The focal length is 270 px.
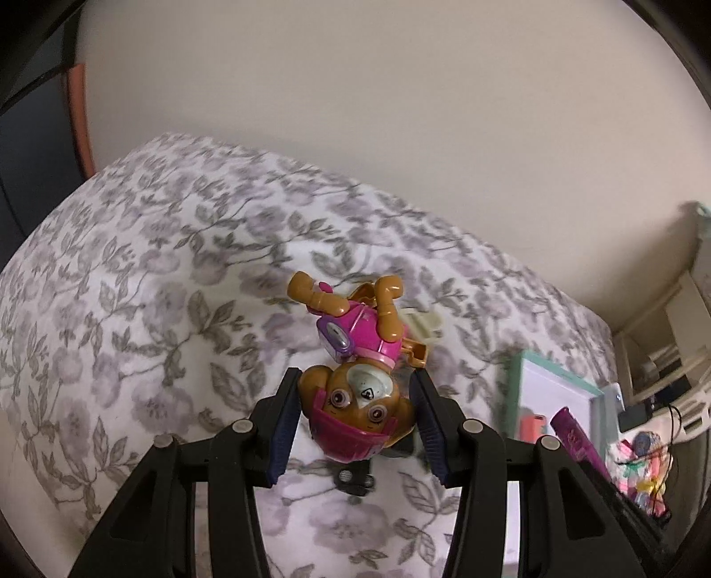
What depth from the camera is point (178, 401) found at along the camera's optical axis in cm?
21.0

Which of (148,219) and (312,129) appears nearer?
(148,219)

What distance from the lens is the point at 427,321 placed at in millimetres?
302

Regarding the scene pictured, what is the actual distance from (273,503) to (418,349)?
0.632 ft

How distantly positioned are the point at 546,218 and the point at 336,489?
1.735 ft

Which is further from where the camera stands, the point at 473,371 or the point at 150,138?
the point at 150,138

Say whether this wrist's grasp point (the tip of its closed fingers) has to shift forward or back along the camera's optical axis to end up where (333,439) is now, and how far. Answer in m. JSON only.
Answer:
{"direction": "back", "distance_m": 0.041}

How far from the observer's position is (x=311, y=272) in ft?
1.085

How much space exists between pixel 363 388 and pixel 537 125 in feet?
1.571

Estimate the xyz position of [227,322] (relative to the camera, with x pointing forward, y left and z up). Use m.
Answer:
(0.269, 0.136, -0.018)

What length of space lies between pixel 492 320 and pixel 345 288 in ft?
0.702

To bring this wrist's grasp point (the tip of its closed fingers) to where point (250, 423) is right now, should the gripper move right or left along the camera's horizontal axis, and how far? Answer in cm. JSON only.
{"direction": "left", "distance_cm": 3.2}

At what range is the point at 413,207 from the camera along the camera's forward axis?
46.1 cm

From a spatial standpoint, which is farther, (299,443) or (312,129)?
(312,129)

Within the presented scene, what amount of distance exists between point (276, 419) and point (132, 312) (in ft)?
0.934

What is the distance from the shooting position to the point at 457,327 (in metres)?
0.335

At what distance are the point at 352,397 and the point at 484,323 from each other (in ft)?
1.034

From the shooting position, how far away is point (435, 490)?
0.217 meters

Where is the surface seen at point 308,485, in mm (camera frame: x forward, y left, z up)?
(201, 41, -158)

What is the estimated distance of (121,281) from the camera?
0.256 m

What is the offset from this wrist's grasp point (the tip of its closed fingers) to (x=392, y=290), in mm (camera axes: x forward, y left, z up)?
(-20, -16, 41)

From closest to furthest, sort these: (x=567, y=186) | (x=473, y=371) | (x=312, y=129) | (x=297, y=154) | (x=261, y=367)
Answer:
(x=261, y=367) → (x=473, y=371) → (x=567, y=186) → (x=312, y=129) → (x=297, y=154)

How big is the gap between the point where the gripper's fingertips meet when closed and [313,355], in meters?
0.149

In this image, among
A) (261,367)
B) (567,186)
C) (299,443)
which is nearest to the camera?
(299,443)

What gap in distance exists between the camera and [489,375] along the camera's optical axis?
30.5cm

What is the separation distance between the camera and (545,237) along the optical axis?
0.419 metres

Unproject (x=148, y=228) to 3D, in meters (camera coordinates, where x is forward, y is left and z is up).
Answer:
(0.311, 0.308, 0.116)
